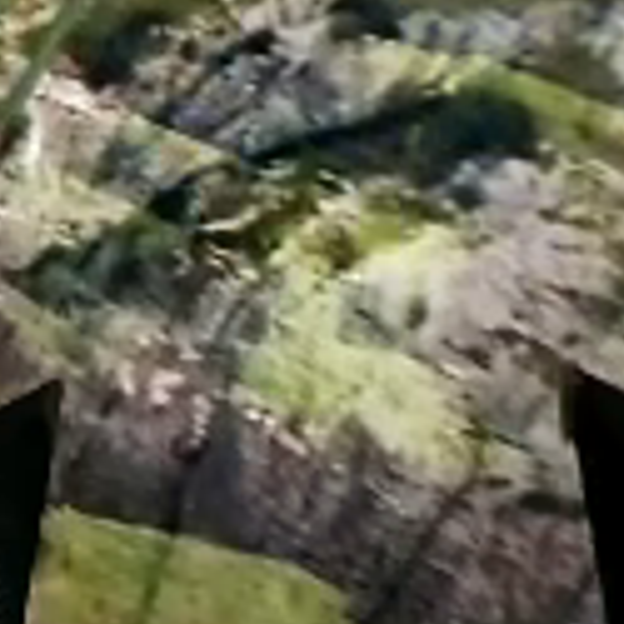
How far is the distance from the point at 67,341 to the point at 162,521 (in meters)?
0.052

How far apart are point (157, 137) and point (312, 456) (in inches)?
3.56

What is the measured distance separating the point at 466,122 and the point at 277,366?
3.09 inches

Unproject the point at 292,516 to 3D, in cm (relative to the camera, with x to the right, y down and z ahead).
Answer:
(-0.5, 5.2, 31.0)

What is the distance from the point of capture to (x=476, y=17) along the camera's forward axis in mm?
297

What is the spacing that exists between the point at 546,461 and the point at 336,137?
9.9 centimetres

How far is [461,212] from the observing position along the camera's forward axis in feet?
0.998

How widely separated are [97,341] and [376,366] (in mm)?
72

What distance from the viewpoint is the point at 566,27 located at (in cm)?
29.7

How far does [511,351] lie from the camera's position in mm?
309

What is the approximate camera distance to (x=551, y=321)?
308 millimetres

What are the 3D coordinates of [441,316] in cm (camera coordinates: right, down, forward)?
(3.3, 0.1, 30.7)

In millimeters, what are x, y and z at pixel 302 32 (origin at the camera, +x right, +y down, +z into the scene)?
(-2, -70, 298)

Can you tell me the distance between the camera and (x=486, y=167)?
30.3 cm

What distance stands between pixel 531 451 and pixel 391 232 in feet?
0.220

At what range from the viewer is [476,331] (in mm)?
308

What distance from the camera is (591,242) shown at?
0.305 meters

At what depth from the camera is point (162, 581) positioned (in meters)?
0.308
